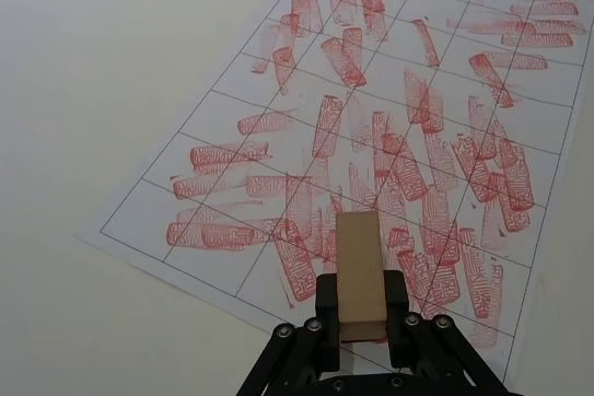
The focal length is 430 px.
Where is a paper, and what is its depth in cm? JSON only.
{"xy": [407, 85], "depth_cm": 25.4}
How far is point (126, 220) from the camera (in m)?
0.220
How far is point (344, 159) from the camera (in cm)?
23.2
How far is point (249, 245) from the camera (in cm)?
21.1
